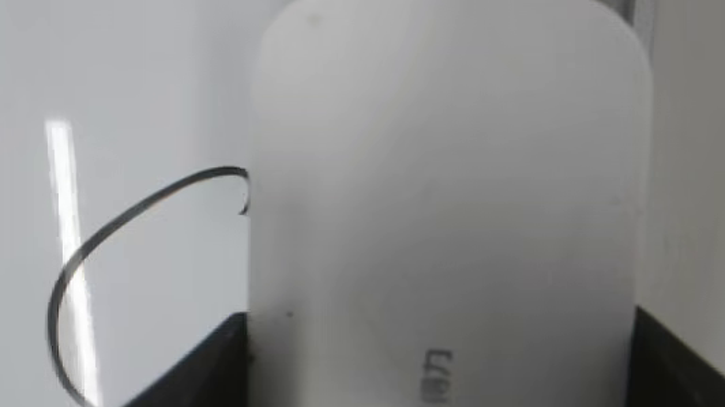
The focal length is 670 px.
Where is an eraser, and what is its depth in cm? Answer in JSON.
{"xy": [443, 252], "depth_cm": 10.1}
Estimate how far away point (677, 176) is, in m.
0.171
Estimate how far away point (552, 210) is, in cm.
10.2
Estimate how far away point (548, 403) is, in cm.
10.3
